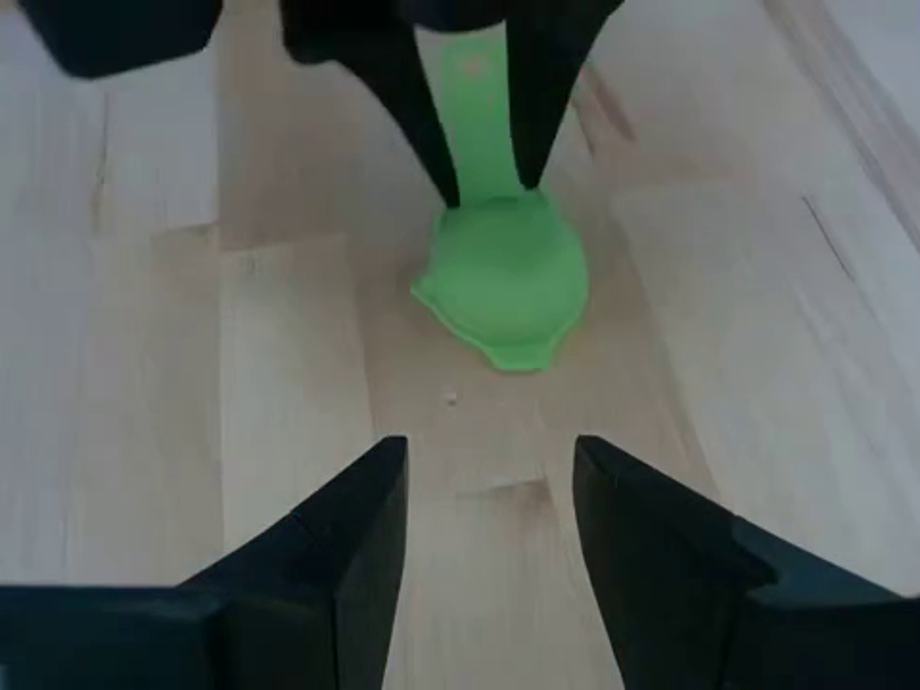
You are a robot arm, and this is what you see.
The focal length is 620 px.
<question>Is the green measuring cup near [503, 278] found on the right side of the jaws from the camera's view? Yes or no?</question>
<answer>yes</answer>
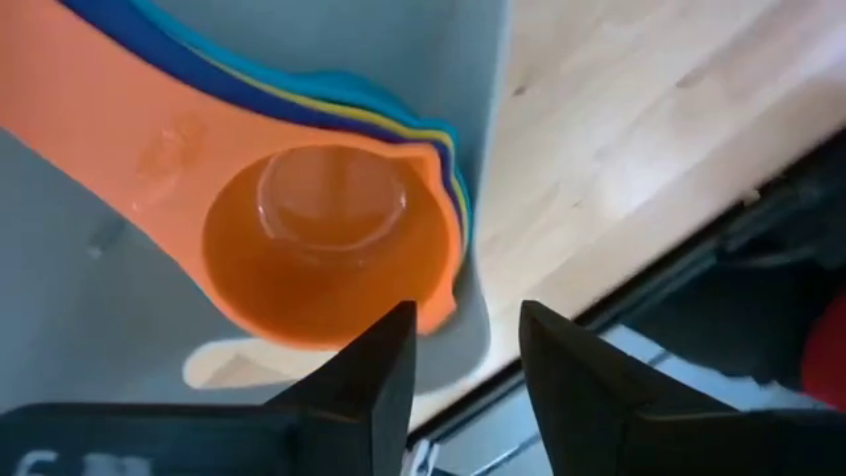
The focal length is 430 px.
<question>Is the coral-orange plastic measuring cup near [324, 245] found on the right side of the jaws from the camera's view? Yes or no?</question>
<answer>no</answer>
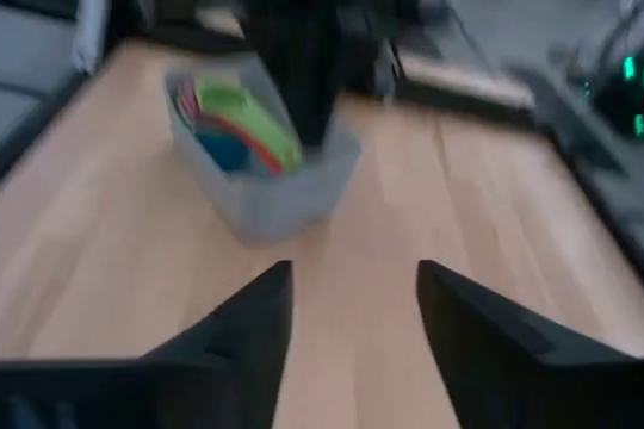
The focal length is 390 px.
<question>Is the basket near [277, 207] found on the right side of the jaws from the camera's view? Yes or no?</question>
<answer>no</answer>
